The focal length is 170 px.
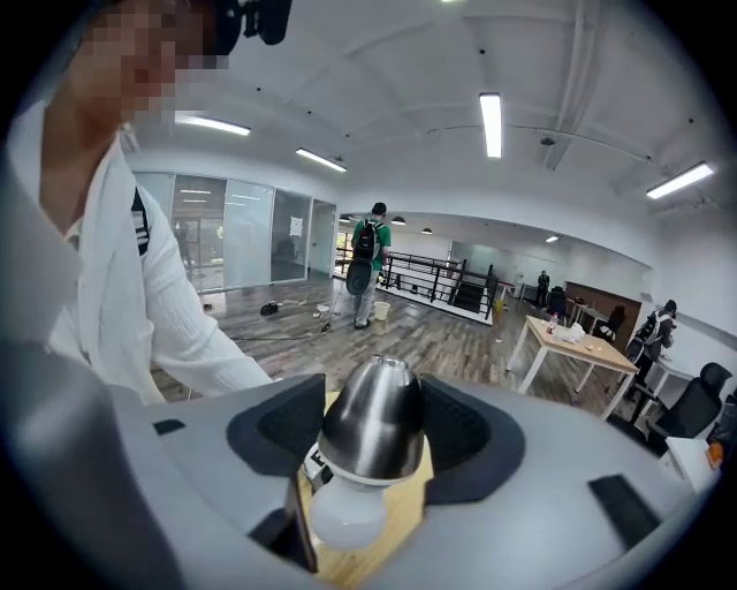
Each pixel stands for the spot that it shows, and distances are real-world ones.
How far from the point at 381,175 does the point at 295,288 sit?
3.719 m

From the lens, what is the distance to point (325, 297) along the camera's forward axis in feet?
12.276

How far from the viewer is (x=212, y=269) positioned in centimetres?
309.6

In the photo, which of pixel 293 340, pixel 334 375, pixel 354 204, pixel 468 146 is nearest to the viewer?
pixel 334 375

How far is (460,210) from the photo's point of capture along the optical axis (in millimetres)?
3289

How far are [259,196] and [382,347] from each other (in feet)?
14.122

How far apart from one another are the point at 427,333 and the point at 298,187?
466.6 centimetres

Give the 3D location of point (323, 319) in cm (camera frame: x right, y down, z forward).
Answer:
(-75.9, 47.6, 271.7)

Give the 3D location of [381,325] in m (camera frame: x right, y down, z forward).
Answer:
(0.187, 0.574, 2.779)

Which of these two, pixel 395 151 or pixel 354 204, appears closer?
pixel 395 151

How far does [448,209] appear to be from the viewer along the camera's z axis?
3432 millimetres

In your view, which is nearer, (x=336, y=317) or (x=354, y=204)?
(x=336, y=317)

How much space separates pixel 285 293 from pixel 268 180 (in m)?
2.803

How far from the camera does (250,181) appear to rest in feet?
10.416

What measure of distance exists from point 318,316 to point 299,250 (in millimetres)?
2659

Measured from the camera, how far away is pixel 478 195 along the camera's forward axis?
9.821ft

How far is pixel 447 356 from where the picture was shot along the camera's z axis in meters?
2.067

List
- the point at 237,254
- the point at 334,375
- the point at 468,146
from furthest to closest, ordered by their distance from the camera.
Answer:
the point at 237,254
the point at 468,146
the point at 334,375

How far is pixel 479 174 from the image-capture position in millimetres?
2858

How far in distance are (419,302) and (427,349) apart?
2.063 meters

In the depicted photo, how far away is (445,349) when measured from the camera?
2239mm

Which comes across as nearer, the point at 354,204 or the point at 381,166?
the point at 381,166

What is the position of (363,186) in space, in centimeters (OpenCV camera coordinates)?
(-19.8, -299.1, 456.2)
